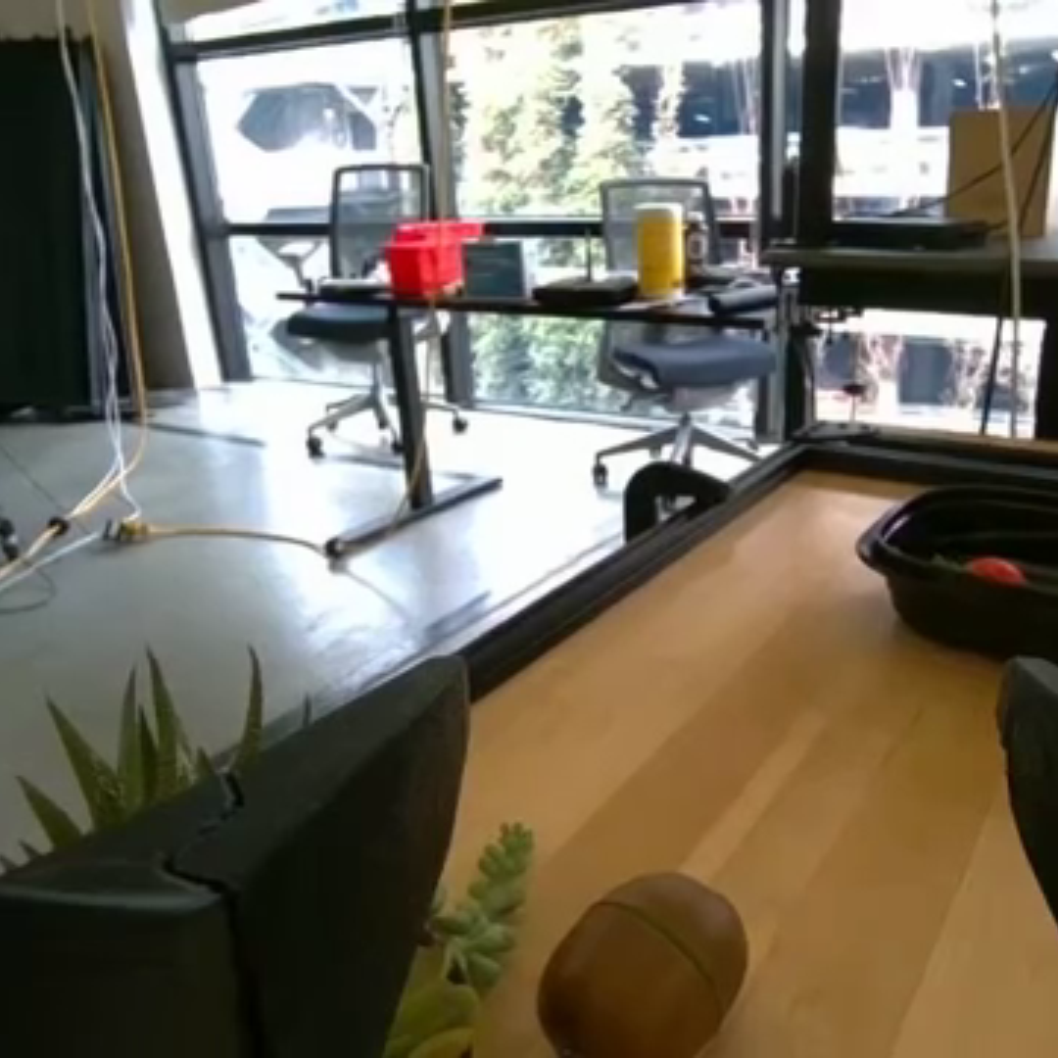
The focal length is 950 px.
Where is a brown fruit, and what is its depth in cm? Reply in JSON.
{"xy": [648, 968], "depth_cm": 25.8}
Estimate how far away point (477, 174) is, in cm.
352.1
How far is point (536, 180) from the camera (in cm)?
343.2
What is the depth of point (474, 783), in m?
0.410
